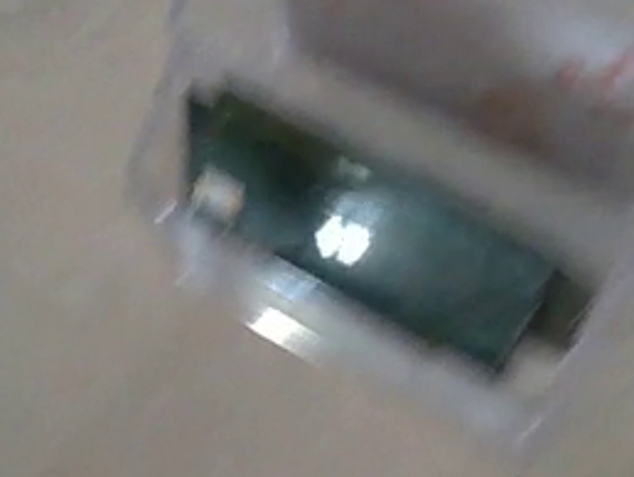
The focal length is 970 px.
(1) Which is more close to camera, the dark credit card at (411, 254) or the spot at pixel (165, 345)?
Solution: The dark credit card at (411, 254)
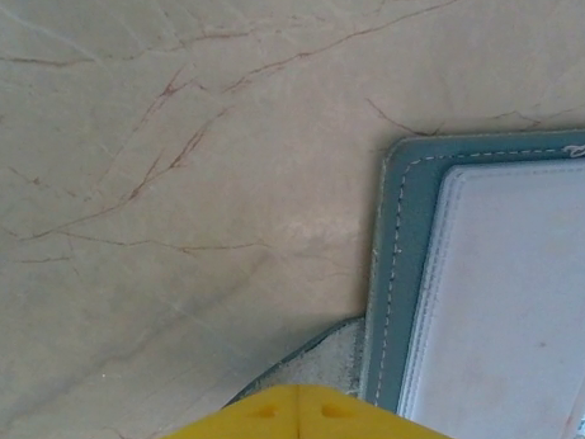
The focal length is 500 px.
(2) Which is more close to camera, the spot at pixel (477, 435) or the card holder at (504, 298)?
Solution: The card holder at (504, 298)
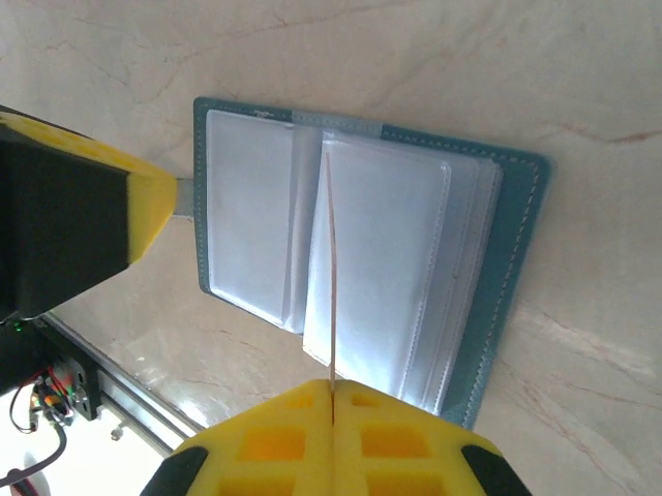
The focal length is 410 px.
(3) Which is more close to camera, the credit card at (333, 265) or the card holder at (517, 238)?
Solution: The card holder
